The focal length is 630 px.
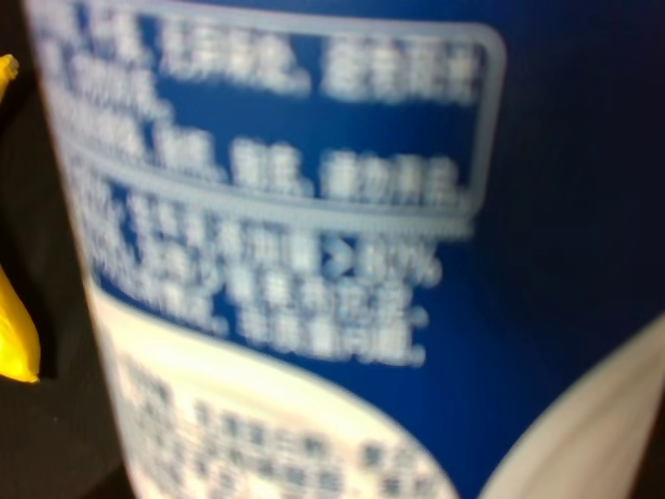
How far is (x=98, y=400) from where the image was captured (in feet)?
1.06

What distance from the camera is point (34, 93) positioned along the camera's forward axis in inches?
15.14

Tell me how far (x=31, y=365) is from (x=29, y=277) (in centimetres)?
5.5

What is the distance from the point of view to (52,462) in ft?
1.03

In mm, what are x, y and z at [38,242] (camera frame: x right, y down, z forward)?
(-162, -2, 353)

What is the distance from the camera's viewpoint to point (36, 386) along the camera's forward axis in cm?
32.7

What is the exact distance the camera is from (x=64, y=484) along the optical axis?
31.0cm

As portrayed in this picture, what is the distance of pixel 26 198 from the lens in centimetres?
36.3

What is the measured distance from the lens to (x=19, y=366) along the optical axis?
313 millimetres

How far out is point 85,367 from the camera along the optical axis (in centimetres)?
32.8

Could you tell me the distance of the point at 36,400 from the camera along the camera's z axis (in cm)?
32.5

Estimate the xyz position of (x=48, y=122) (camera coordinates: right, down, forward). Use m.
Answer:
(-0.166, -0.073, 0.375)

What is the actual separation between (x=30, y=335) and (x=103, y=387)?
4.5 centimetres

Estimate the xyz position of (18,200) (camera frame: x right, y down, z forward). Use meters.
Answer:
(-0.178, -0.026, 0.363)
